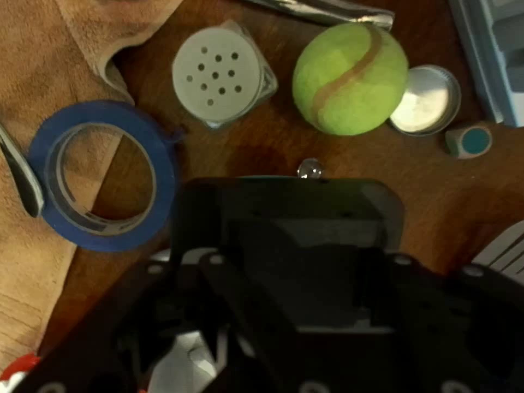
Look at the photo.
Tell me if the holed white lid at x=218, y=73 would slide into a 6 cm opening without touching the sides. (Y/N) Y
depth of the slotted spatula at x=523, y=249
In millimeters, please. 248
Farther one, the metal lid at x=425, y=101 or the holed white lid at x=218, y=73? metal lid
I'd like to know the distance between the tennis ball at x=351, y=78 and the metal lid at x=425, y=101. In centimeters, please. 9.0
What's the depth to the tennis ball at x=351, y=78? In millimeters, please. 202
